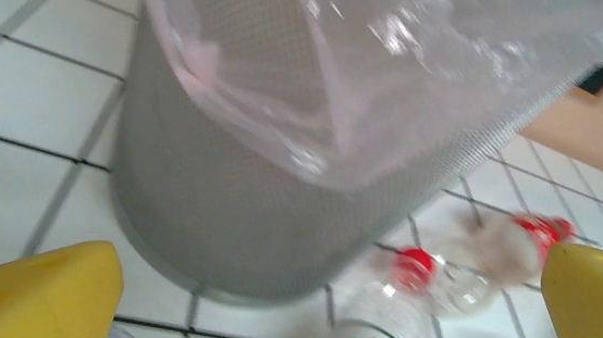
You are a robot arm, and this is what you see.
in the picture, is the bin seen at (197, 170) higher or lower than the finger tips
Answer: higher
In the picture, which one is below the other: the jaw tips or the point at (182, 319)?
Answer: the point at (182, 319)
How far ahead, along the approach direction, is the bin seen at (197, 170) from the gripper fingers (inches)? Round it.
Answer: 5 in
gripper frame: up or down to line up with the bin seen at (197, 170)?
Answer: down
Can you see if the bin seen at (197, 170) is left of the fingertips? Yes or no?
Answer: yes
